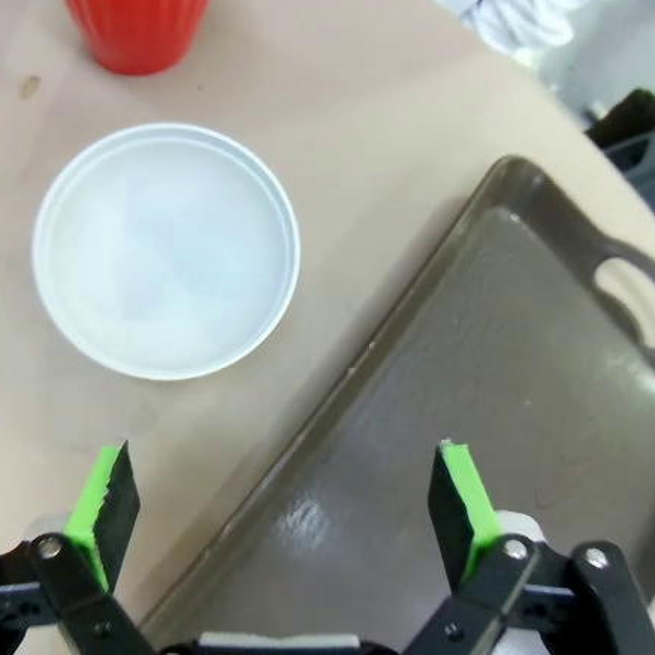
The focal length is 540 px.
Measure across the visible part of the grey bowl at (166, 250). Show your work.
Actual span ~ 11.5 cm
Opposite edges: (32, 251), (299, 251)
Apparent span = 299 - 32 = 267 px
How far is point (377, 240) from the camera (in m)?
0.293
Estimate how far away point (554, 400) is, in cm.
29.7
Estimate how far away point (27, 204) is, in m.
0.261
